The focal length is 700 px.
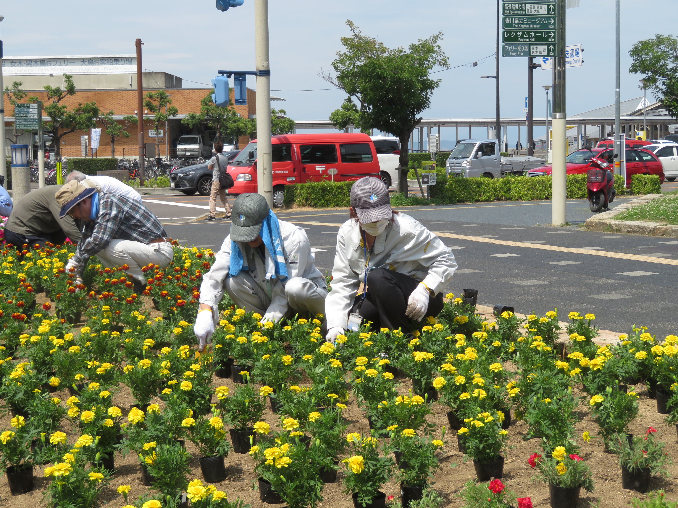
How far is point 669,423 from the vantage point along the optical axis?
3.06 metres

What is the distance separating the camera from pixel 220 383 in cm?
405

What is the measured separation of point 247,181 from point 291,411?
16.5m

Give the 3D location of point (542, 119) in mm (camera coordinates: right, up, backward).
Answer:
(19190, 12708, -65562)

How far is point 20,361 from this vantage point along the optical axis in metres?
4.28

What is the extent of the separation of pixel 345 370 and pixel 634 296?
3.69m

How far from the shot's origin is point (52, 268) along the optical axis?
6.39 m

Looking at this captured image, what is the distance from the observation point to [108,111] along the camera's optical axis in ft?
174

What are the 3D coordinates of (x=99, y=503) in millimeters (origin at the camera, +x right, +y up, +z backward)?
(-901, -937, -2615)

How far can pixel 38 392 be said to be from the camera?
3406mm

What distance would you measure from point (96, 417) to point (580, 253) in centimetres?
766

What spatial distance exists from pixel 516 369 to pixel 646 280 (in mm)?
4006

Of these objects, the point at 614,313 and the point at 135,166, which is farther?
the point at 135,166

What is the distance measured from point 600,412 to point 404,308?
5.09 feet

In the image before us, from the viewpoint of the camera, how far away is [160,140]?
52.9 m

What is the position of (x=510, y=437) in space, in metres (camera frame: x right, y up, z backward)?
(0.78, -0.83, -3.16)

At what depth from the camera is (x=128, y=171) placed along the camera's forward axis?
31312mm

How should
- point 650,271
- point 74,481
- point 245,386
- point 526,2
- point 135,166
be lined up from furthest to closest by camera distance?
point 135,166, point 526,2, point 650,271, point 245,386, point 74,481

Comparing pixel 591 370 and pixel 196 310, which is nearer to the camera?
pixel 591 370

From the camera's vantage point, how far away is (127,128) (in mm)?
53000

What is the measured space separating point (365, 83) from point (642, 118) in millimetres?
58040

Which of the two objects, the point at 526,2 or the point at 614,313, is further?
the point at 526,2

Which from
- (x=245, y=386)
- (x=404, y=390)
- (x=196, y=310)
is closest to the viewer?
(x=245, y=386)
